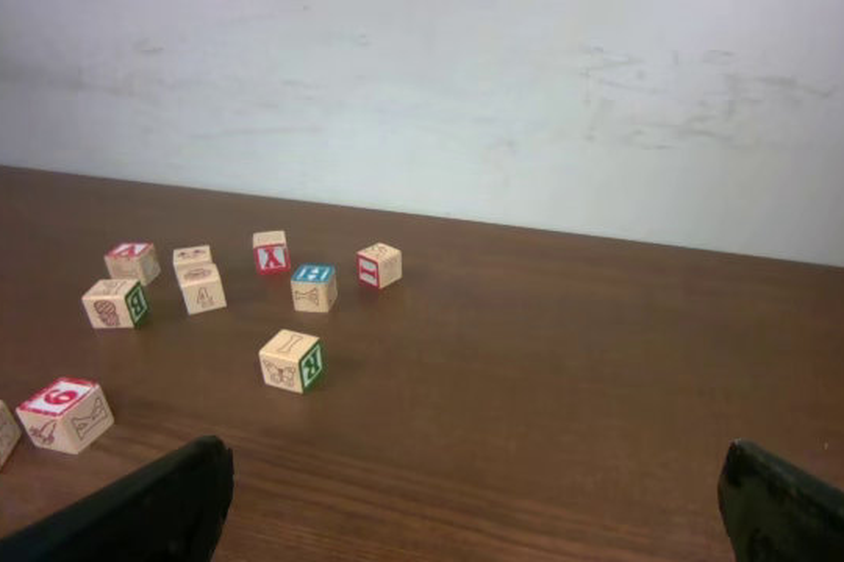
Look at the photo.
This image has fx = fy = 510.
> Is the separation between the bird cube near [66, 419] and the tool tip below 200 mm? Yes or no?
no
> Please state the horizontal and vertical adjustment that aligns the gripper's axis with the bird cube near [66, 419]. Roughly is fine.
The alignment correction needed for the bird cube near [66, 419] in the end effector's frame is 24 cm to the left and 12 cm down.
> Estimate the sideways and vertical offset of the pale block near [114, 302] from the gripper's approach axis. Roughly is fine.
Shift 29 cm to the left and 11 cm down.
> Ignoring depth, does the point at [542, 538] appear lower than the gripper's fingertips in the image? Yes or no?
Yes.
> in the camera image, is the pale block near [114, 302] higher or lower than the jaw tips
In the camera image, the pale block near [114, 302] appears higher than the jaw tips.
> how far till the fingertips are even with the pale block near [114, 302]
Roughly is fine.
Looks like 28 cm.
